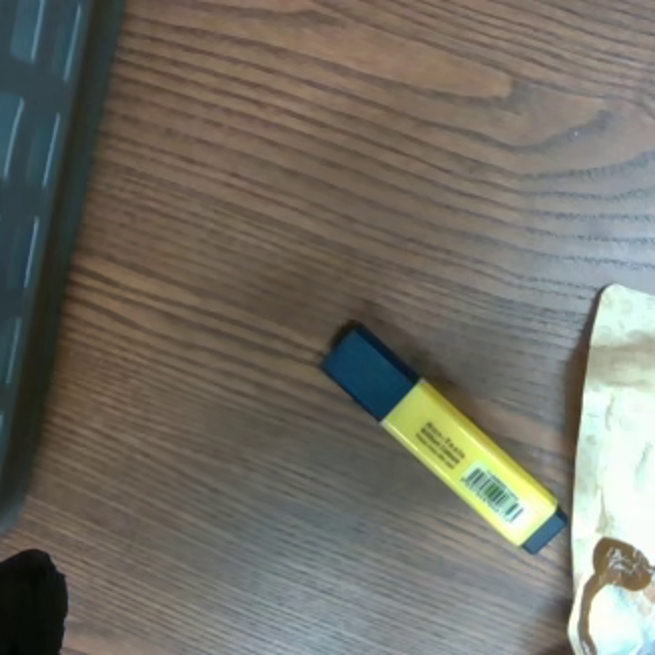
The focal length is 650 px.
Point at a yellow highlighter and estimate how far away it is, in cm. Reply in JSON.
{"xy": [368, 370], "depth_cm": 25.2}
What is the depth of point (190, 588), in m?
0.290
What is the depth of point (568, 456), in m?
0.267
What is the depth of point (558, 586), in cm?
27.5
